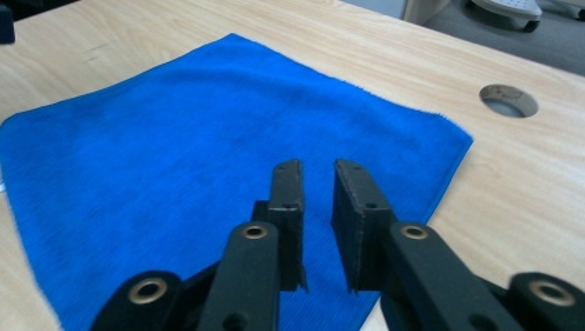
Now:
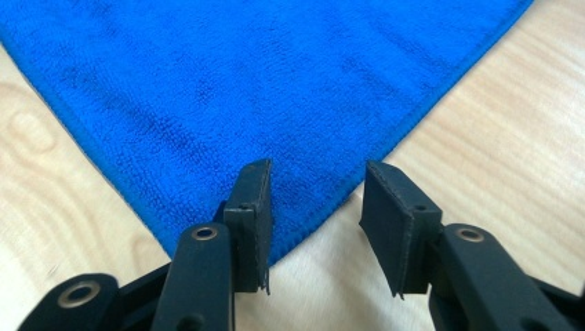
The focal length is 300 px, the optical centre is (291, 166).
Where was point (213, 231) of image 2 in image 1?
on the gripper
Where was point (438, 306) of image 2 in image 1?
on the gripper
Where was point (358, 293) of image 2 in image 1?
out of view
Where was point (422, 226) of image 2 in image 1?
on the gripper
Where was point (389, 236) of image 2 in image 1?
on the gripper
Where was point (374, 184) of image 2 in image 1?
on the gripper
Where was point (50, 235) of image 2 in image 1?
out of view
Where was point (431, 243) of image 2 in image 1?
on the gripper
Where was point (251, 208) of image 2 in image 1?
on the gripper
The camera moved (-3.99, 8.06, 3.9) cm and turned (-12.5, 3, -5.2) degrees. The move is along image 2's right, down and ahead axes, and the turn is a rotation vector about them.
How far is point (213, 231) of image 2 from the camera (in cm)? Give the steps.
Match in image 1: it moves with the camera, so can't triangulate
Depth by eye ≈ 6.9 cm
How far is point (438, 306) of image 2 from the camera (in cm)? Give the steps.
Match in image 1: it moves with the camera, so can't triangulate
Depth by eye ≈ 6.4 cm
